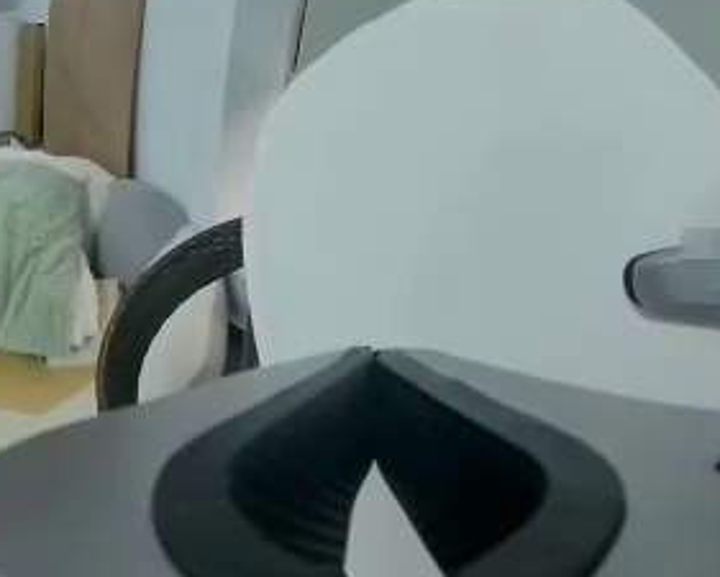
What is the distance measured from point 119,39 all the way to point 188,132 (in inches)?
14.73

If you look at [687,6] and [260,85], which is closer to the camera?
[687,6]

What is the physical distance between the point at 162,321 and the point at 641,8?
1.000 m

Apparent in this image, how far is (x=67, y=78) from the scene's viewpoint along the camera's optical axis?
0.993m

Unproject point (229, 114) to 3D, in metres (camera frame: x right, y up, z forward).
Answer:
(-0.306, 0.383, 0.794)

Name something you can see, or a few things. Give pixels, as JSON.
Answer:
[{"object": "cushion", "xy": [6, 255]}]

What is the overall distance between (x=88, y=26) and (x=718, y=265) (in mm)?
1433

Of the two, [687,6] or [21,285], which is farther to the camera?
[21,285]

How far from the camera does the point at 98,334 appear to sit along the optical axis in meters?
0.781

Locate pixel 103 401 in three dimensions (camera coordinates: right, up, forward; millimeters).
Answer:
(-343, -170, 495)

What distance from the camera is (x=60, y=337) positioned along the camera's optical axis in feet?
2.347

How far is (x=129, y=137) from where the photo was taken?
3.161 feet

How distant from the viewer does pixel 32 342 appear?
688mm

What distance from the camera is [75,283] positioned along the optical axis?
2.518ft

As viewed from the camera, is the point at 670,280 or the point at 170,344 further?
the point at 170,344

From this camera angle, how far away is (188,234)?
983 millimetres

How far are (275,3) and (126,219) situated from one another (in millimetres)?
676

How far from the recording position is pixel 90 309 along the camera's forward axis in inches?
30.61
